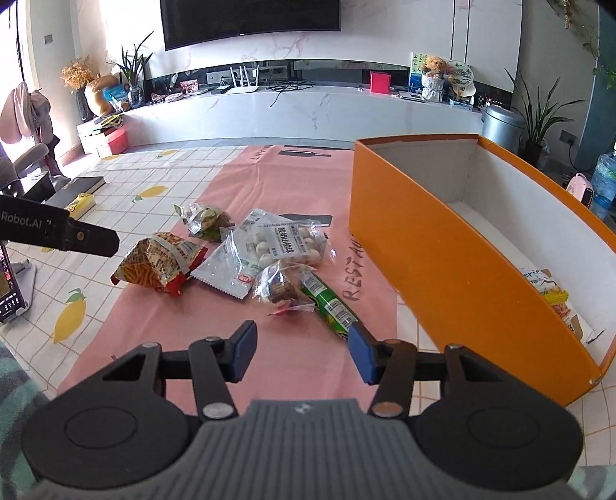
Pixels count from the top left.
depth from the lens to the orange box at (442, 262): 20 centimetres
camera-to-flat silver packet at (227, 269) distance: 29 centimetres
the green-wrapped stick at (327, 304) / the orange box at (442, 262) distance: 10 centimetres
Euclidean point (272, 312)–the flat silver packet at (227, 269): 7 centimetres
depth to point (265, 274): 25 centimetres
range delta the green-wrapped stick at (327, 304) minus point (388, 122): -125 centimetres
